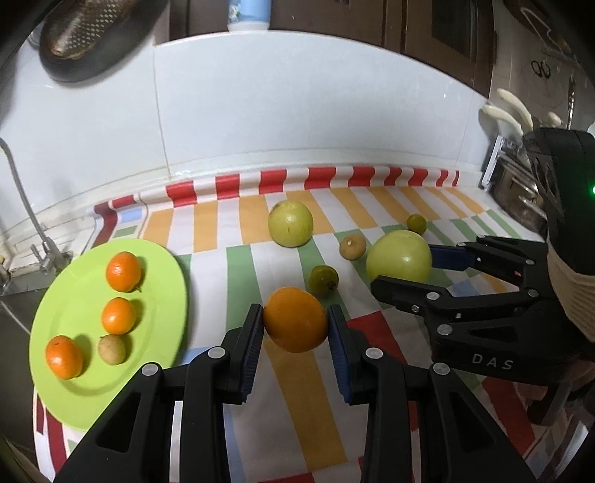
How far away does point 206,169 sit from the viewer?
305 millimetres

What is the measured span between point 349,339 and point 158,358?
139 millimetres

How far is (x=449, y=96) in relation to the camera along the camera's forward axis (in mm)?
293

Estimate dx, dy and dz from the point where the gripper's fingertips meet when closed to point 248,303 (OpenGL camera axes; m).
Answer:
(-0.041, -0.010, -0.066)

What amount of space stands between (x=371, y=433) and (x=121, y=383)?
0.594 ft

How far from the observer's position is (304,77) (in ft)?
0.813

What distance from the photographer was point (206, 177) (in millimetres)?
295

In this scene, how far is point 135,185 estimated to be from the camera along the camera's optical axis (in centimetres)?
27.8

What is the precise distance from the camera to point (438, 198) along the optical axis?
37.2 cm

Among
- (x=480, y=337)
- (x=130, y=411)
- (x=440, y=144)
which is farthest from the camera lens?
(x=440, y=144)

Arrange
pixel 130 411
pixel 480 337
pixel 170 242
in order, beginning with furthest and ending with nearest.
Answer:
pixel 170 242 > pixel 480 337 > pixel 130 411

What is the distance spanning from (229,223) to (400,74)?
36.3 cm

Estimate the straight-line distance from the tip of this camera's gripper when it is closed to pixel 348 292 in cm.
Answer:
9.4

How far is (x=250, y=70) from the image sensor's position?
0.225 m

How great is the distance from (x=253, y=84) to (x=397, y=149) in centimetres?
27.5

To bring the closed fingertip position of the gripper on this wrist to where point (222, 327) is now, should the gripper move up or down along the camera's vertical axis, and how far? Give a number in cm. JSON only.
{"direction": "down", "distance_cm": 2.8}

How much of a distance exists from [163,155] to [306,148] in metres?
0.217

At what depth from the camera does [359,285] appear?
21.5 cm

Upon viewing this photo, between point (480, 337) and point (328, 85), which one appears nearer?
point (480, 337)

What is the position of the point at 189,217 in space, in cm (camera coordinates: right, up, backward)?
(-14.7, 4.9, -29.1)

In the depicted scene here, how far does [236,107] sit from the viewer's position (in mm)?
258

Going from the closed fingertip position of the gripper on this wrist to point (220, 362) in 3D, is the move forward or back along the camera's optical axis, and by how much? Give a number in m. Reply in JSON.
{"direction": "back", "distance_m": 0.059}

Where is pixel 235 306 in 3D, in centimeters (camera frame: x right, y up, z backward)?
(-5.2, -4.8, -19.3)

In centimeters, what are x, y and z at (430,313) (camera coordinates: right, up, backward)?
(7.1, -3.2, -10.2)

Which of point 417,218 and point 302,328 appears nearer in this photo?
point 302,328

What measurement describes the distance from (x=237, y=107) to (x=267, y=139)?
0.219 feet
